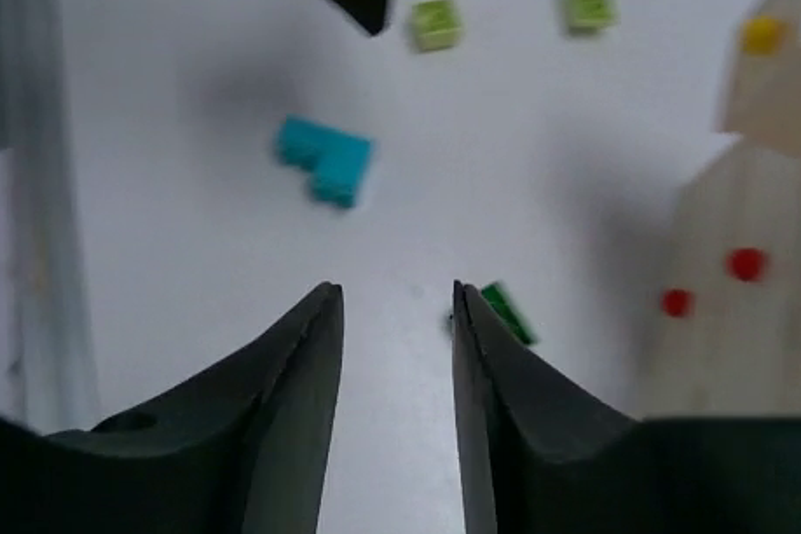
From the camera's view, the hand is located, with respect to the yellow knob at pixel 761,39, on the left.
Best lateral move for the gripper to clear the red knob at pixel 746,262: left.
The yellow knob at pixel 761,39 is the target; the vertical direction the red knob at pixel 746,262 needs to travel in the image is up.
